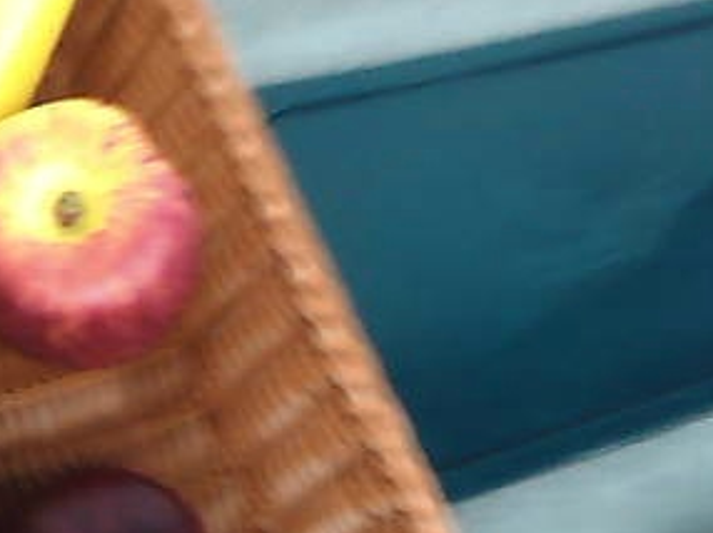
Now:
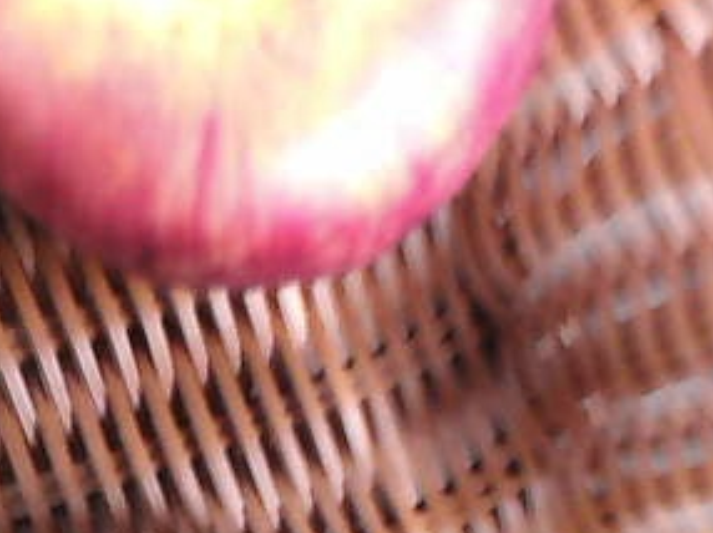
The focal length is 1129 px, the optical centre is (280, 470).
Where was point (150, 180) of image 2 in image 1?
[43, 296]
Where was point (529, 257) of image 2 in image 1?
[220, 372]
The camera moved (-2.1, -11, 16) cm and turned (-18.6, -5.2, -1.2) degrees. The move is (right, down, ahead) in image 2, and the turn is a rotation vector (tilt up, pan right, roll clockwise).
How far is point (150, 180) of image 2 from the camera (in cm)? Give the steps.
Match in image 1: (43, 296)
Lens distortion: small
Without the rotation = (43, 296) rotated by (18.6, 5.2, 1.2) degrees = (137, -113)
Parallax in y = -113 - 180 = -293 px
Pixels from centre = -113 - 470 = -583 px
Depth = (focal length * move down - pixels from centre * move ahead) / parallax = (1129 * (-11) - (-583) * 16) / (-293) = (-12419 - (-9328)) / (-293) = -3091 / (-293) = 10.5 cm
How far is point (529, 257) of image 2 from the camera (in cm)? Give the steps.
Match in image 1: (220, 372)
Lens distortion: small
Without the rotation = (220, 372) rotated by (18.6, 5.2, 1.2) degrees = (329, -23)
Parallax in y = -23 - 257 = -280 px
Pixels from centre = -23 - 470 = -493 px
Depth = (focal length * move down - pixels from centre * move ahead) / parallax = (1129 * (-11) - (-493) * 16) / (-280) = (-12419 - (-7888)) / (-280) = -4531 / (-280) = 16.2 cm
